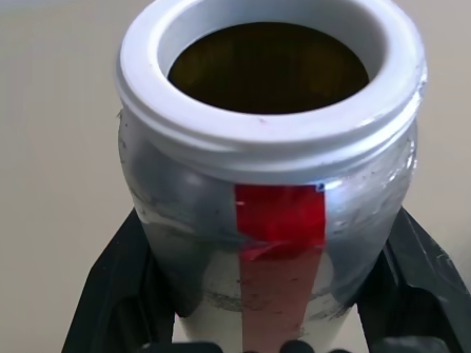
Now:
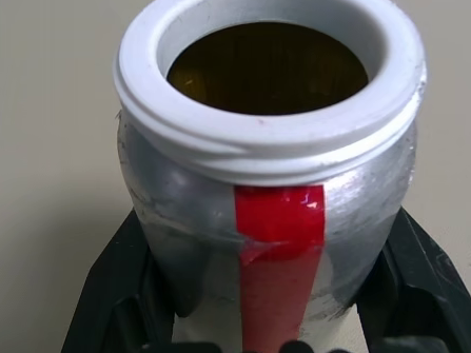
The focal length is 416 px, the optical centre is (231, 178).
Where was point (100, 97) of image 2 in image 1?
[14, 316]
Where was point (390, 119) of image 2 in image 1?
on the gripper
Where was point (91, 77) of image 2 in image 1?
[3, 297]
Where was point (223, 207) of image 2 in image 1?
moved
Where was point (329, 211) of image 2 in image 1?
moved
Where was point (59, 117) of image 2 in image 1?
out of view
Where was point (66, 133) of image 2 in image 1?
out of view
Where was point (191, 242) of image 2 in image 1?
on the gripper
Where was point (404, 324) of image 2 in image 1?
on the gripper
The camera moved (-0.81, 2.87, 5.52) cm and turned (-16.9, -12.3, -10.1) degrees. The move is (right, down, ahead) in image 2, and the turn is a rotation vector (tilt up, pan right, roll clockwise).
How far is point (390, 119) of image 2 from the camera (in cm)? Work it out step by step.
Match in image 1: it moves with the camera, so can't triangulate
Depth by eye ~ 5.9 cm
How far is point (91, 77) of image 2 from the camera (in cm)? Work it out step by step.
Match in image 1: (3, 297)
Lens distortion: small
With the camera's turn undone = (3, 297) rotated by (16.9, 12.3, 10.1) degrees = (108, 137)
Parallax in y = 137 - 77 = 60 px
Pixels from centre = 137 - 178 = -41 px
Depth = (focal length * move down - pixels from centre * move ahead) / parallax = (416 * 2.87 - (-41) * 5.52) / 60 = (1193.92 - (-226.32)) / 60 = 1420.24 / 60 = 23.7 cm
